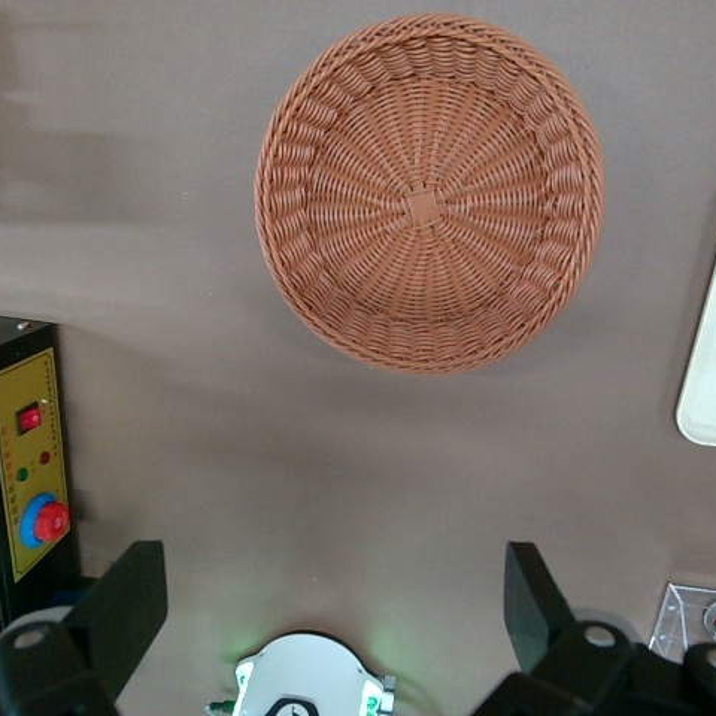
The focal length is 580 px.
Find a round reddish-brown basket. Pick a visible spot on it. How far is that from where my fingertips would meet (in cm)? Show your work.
Where the fingertips would meet: at (340, 551), depth ≈ 16.3 cm
Round reddish-brown basket: at (430, 190), depth ≈ 52.0 cm
Forward = object depth − fingertip depth = 52.0 − 16.3 = 35.7 cm
Right of the fingertips ≈ 5.5 cm
Down from the fingertips ≈ -21.0 cm
Distance = √(forward² + right² + down²) = √(35.7² + 5.5² + (-21.0)²) = 41.8 cm
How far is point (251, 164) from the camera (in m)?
0.542
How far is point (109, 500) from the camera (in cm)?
68.3
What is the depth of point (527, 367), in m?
0.579
